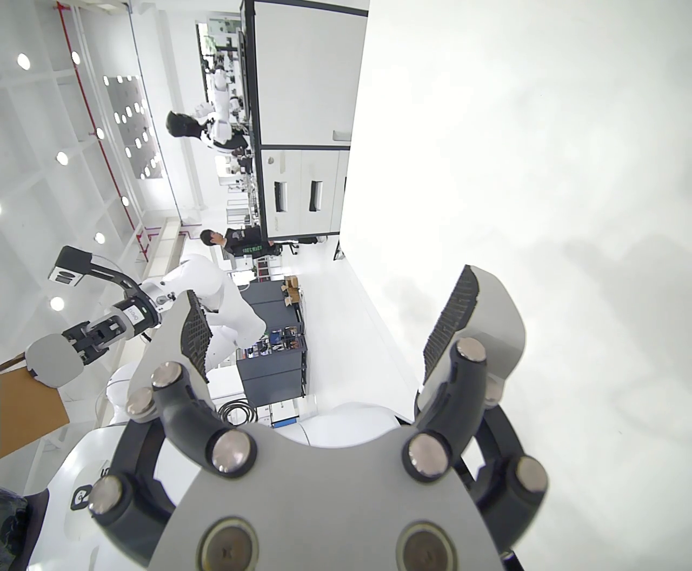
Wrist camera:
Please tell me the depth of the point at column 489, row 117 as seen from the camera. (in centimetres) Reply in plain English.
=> The depth at the point at column 489, row 117 is 27.1 cm.
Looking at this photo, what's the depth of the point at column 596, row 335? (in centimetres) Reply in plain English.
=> From the viewpoint of this photo, the point at column 596, row 335 is 19.9 cm away.
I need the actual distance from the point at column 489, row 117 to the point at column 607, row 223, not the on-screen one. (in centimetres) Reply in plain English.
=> The distance from the point at column 489, row 117 to the point at column 607, row 223 is 16.6 cm.
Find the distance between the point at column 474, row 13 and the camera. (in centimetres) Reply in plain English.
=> Along the camera's viewing axis, the point at column 474, row 13 is 26.2 cm out.
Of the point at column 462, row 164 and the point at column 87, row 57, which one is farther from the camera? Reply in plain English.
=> Comparing the point at column 87, row 57 with the point at column 462, row 164, the object at greater depth is the point at column 87, row 57.
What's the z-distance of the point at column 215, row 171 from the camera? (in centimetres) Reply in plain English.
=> The camera is separated from the point at column 215, row 171 by 564.8 cm.
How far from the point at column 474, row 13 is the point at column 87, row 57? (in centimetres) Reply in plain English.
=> In the real scene, the point at column 87, row 57 and the point at column 474, row 13 are separated by 691.5 cm, point to point.
